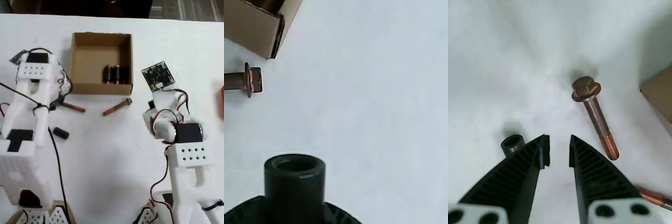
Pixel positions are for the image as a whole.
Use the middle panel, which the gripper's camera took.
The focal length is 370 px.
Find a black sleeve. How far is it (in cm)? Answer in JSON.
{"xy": [293, 181], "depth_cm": 11.9}
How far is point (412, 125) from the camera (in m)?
0.248
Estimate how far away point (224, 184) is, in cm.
22.2
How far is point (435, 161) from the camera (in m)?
0.247
